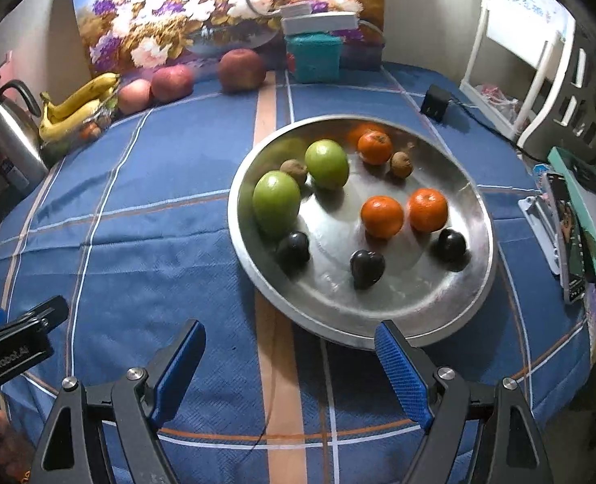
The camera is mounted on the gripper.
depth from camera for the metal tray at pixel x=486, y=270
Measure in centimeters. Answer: 15.6 cm
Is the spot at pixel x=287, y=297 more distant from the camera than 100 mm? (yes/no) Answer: Yes
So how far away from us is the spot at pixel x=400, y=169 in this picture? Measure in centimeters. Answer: 22.5 cm
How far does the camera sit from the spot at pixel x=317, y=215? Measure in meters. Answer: 0.217 m
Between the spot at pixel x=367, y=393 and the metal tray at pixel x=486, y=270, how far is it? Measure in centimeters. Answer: 13.2 cm
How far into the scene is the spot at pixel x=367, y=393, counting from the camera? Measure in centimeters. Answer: 14.3 cm
